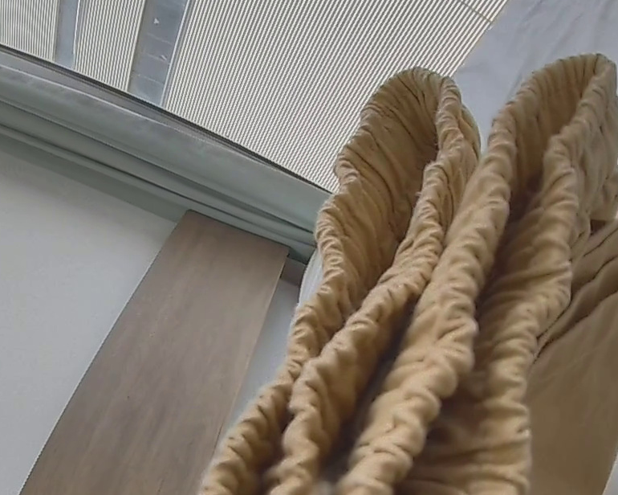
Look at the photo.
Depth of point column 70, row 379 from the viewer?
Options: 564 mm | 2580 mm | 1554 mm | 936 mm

936 mm

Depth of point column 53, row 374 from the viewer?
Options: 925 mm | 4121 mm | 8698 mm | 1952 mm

925 mm

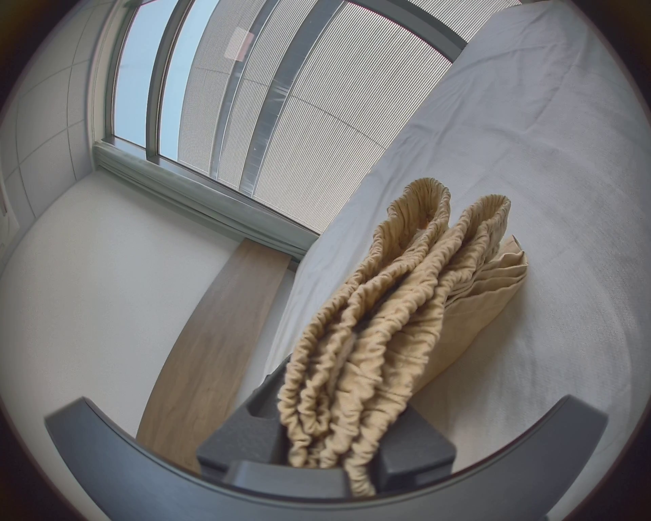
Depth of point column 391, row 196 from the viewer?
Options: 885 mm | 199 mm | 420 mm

420 mm

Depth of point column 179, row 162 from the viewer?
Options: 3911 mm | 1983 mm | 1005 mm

1005 mm

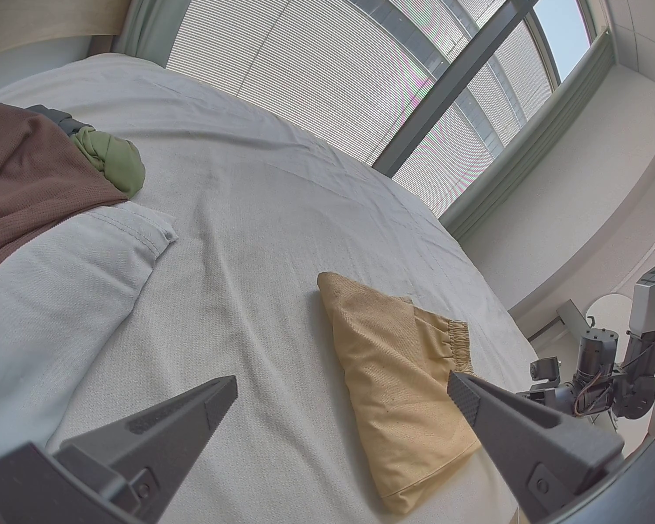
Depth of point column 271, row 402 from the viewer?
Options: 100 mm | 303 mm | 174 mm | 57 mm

174 mm

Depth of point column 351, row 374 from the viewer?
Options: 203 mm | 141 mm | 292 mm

203 mm

